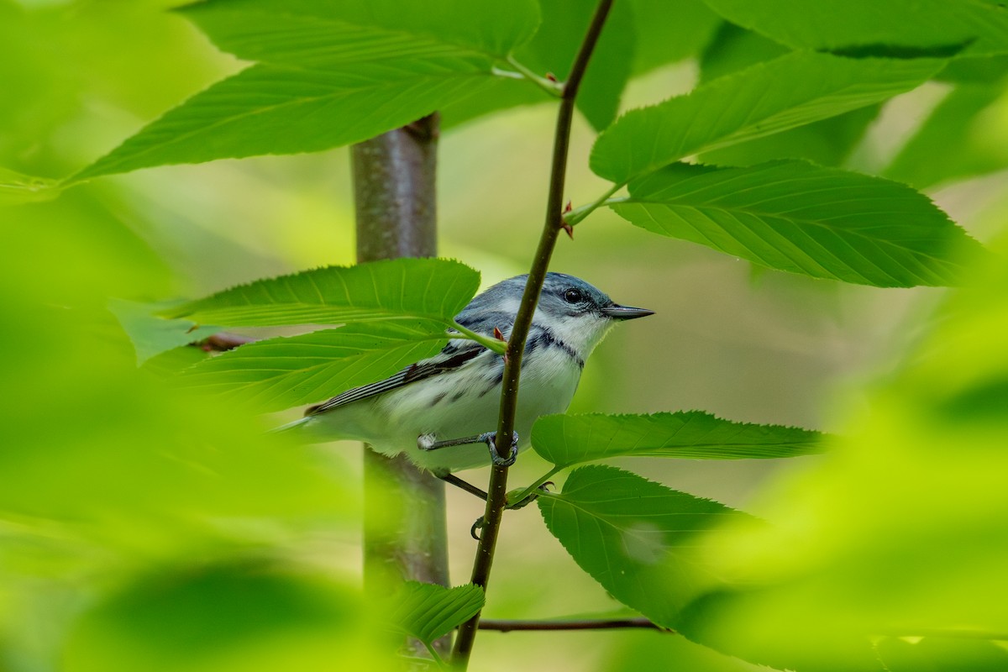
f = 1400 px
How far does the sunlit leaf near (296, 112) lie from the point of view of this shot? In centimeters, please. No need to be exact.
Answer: The sunlit leaf near (296, 112) sits about 36 cm away.
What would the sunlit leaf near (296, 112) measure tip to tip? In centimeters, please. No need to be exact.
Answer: It measures roughly 11 cm.
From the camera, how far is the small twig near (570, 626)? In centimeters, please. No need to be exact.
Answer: The camera is 44 cm from the small twig near (570, 626).
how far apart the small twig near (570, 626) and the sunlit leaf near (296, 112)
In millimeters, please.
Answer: Best guess: 186 mm.
